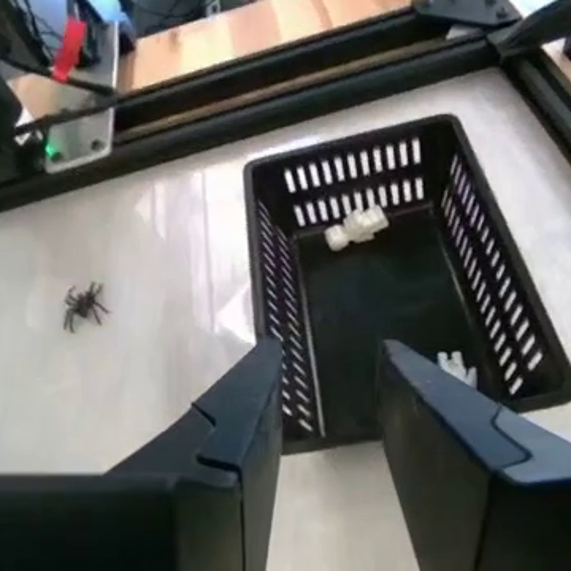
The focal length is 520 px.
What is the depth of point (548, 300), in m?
0.254
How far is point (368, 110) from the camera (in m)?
0.360
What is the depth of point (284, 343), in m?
0.233
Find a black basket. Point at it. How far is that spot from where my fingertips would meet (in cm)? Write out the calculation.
Where the fingertips would meet: pixel (342, 371), depth ≈ 10.9 cm
Black basket: pixel (406, 302), depth ≈ 26.3 cm
Forward = object depth - fingertip depth = 26.3 - 10.9 = 15.4 cm
Right of the fingertips ≈ 4.8 cm
Down from the fingertips ≈ -0.9 cm
Distance = sqrt(forward^2 + right^2 + down^2) = sqrt(15.4^2 + 4.8^2 + (-0.9)^2) = 16.2 cm
